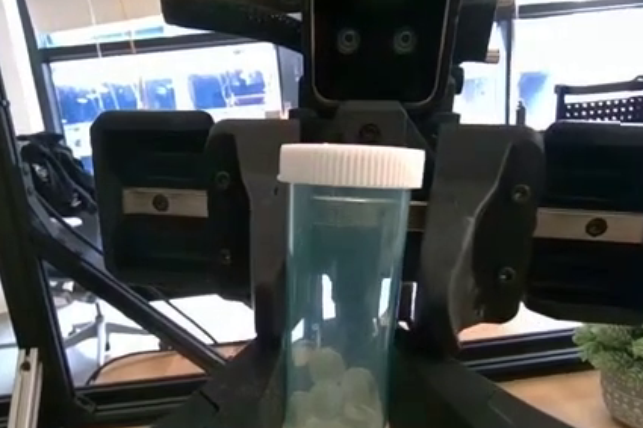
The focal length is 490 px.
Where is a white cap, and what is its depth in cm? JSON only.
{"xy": [339, 165], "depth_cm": 8.4}
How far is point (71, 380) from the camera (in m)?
0.54
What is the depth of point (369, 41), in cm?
16.5
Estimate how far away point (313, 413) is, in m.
0.09
